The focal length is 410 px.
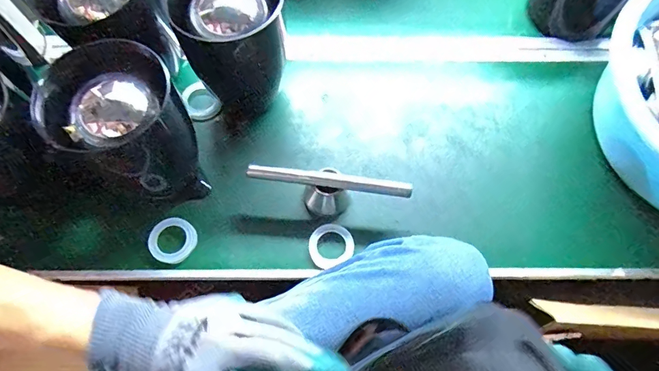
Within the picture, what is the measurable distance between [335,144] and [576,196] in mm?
347

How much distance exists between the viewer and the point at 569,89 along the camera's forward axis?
2.056ft

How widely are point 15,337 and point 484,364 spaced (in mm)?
326

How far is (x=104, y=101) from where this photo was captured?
41.7cm

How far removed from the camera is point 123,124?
1.398 ft

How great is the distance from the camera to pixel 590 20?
2.063ft

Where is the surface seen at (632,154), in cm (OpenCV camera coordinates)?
(38.8, -4.0, 52.6)

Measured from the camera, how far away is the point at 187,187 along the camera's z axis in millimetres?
549

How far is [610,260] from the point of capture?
55.2 cm

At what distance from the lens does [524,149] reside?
1.943 ft

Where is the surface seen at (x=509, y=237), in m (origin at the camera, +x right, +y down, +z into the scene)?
(0.246, 0.071, 0.560)

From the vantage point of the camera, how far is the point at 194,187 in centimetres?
55.4

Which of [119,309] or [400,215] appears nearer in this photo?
[119,309]

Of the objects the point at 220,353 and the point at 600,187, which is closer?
the point at 220,353

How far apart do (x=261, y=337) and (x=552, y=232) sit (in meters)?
0.452

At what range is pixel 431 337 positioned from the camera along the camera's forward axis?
0.882 ft

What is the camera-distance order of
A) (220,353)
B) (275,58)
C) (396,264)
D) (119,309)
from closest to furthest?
(220,353) < (119,309) < (396,264) < (275,58)

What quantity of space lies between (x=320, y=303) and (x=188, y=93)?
377 mm

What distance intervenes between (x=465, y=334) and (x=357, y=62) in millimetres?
503

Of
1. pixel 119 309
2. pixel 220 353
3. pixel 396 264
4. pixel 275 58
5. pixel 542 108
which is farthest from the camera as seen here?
pixel 542 108

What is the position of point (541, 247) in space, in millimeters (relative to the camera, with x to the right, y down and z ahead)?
(290, 86, 561)

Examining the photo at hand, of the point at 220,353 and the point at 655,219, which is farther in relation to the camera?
the point at 655,219

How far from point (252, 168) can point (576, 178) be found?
0.452 meters
